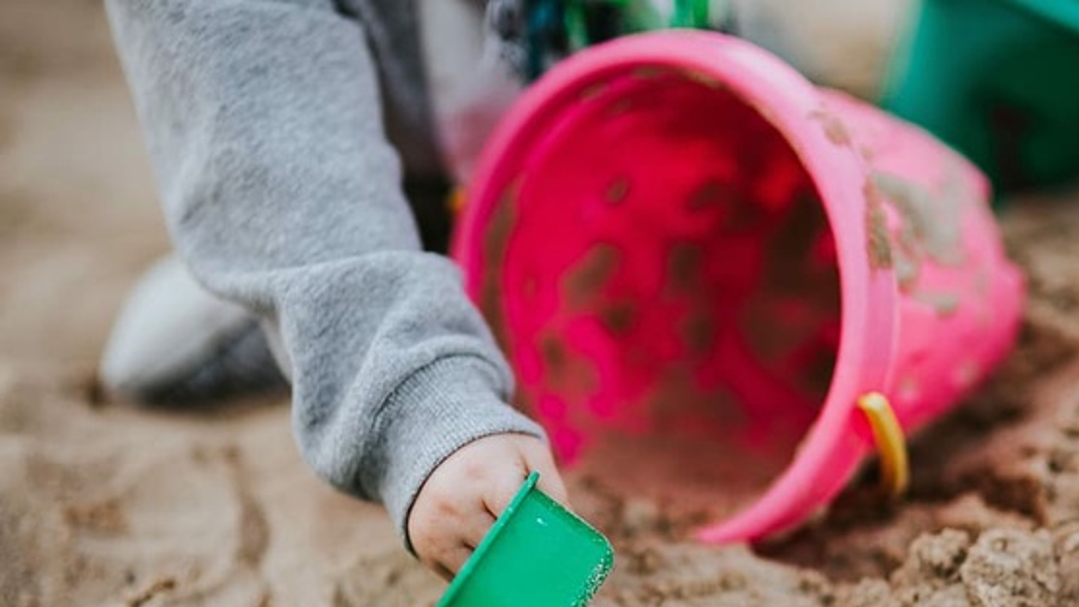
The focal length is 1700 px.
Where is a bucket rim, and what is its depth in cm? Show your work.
Pixel: (840, 211)
Opposite edges: (604, 45), (863, 459)
Size in pixels = √((863 - 604)² + (459 - 45)²) = 488 px
Physical size ≈ 15.9 cm
Depth = focal length · physical size / size in pixels = 1700 · 15.9 / 488 = 55.4 cm
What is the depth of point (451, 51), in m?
0.618
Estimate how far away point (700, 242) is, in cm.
68.8
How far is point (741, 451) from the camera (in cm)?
67.8
